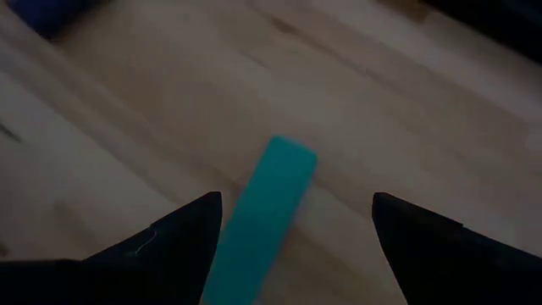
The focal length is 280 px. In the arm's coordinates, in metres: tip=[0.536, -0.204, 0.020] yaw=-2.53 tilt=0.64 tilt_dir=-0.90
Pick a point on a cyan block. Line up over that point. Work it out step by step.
Cyan block: pixel (258, 223)
Where the gripper would land: (297, 205)
Offset right in the picture ≈ -0.017 m
Offset up in the picture ≈ -0.009 m
Picture right, in the arm's axes = (cos(yaw), sin(yaw)) = (cos(-2.53), sin(-2.53)) = (-0.819, -0.574)
Picture up, in the arm's axes = (-sin(yaw), cos(yaw)) = (0.574, -0.819)
Move = offset right × picture right + offset up × picture up = -0.017 × (-0.819, -0.574) + (-0.009) × (0.574, -0.819) = (0.009, 0.017) m
Goal = tip + move = (0.536, -0.204) + (0.009, 0.017) = (0.545, -0.187) m
Length of the move = √(0.009² + 0.017²) = 0.019 m
Lined up before the move (within 0.02 m)? 0.019 < 0.02, so yes
